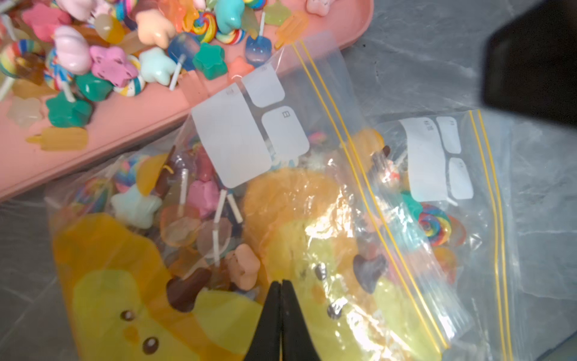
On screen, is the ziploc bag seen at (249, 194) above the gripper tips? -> Yes.
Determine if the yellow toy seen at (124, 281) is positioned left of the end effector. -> Yes.
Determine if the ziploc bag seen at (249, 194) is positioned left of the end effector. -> Yes.
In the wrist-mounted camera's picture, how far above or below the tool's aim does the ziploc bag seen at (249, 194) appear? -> Nudge it 3.4cm up.
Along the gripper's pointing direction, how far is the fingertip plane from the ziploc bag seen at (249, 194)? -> Close to 2.7cm.
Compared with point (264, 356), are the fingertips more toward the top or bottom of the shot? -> The fingertips are closer to the top edge than point (264, 356).
